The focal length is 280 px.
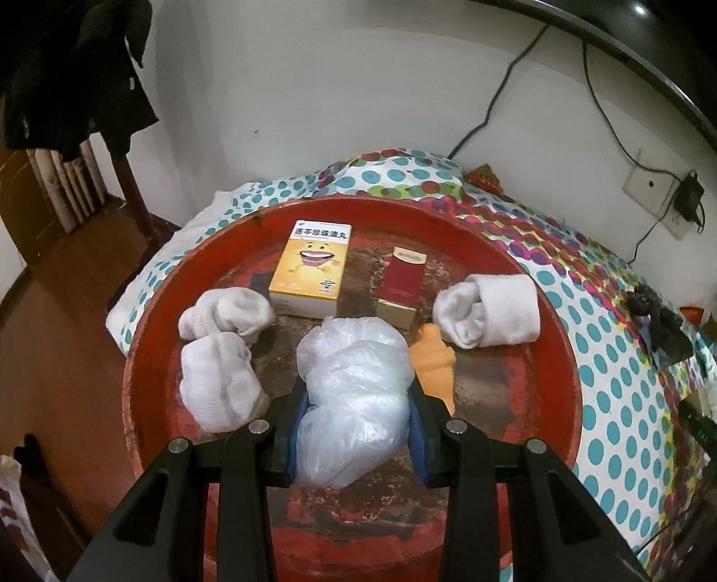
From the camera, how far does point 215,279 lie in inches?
8.96

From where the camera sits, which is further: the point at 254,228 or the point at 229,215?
the point at 229,215

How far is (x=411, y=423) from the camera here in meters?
0.087

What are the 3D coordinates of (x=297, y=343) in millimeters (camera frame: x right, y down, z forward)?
(-44, 29, 200)

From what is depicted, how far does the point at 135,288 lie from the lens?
0.389 m

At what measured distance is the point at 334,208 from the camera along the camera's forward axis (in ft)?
0.855

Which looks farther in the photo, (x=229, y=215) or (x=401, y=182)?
(x=229, y=215)

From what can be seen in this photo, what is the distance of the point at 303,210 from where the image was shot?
0.827ft

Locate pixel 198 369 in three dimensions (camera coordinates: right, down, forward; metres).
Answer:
(-0.086, 0.036, 0.129)

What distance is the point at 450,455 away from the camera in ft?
0.223

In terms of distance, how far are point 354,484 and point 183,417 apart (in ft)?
0.406

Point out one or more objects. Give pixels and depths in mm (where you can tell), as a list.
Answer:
- crumpled clear plastic bag (354,390)
- dark garment (67,71)
- orange rubber toy (434,362)
- dark red box (401,286): 203 mm
- yellow box (311,268): 205 mm
- brown wooden floor (53,314)

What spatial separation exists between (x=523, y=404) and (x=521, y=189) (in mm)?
358

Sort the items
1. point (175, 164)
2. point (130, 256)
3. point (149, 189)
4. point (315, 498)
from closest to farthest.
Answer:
point (315, 498) → point (175, 164) → point (149, 189) → point (130, 256)

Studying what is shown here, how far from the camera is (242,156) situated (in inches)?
23.93

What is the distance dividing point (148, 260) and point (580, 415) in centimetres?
123.0

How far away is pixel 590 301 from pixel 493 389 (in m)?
0.207

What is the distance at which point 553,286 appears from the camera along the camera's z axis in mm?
257
